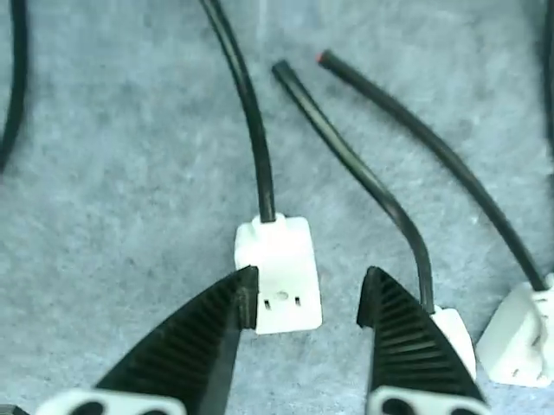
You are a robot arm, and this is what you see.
Q: Is the surface at (532,87) more distant from the camera than 6.1 centimetres?
A: Yes
Q: Is the surface at (50,144) more distant from the camera than 30 centimetres?
A: No
Q: Is the surface at (52,300) more distant from the camera than 9.7 centimetres?
A: Yes
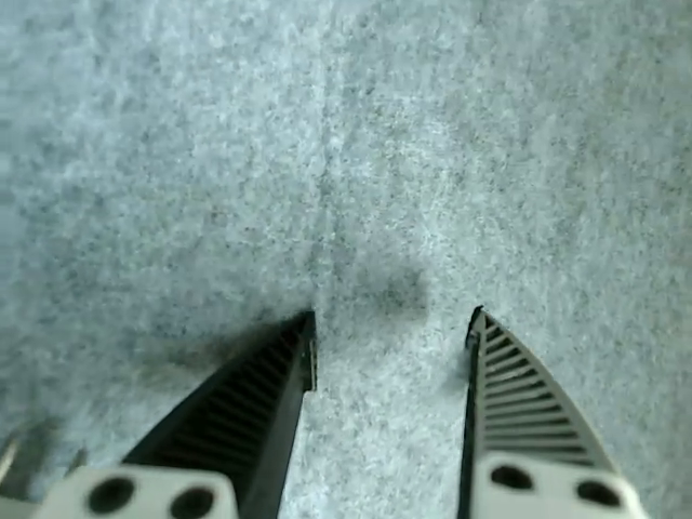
Q: Is the surface at (580,468) more distant from the camera than 4 centimetres?
A: Yes
Q: Is the surface at (440,47) more distant from the camera than 5 centimetres?
A: Yes
Q: Is the surface at (193,282) more distant from the camera than 6 centimetres?
A: Yes
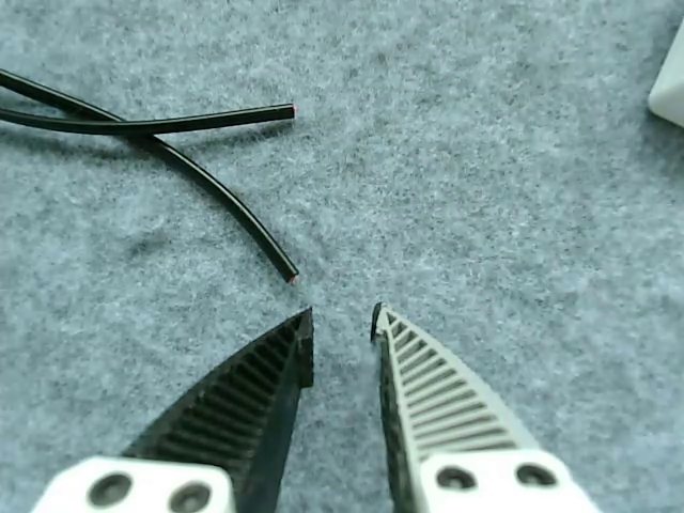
Q: Is the surface at (67,373) more distant from the camera than 30 centimetres?
A: No
Q: Is the surface at (139,204) more distant from the camera than 11 centimetres?
A: Yes
Q: Is the surface at (30,381) more distant from the camera than 17 centimetres?
A: No
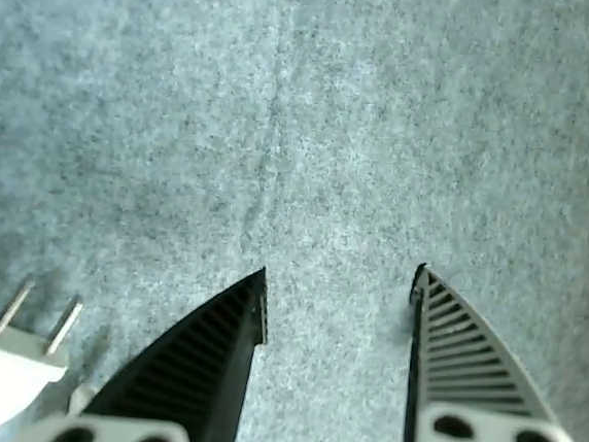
Q: Is the surface at (250,241) more distant from the camera than 6.4 centimetres?
A: Yes
Q: Is the surface at (521,313) more distant from the camera than 9 centimetres?
A: Yes
Q: Is the surface at (2,117) more distant from the camera than 4 centimetres?
A: Yes
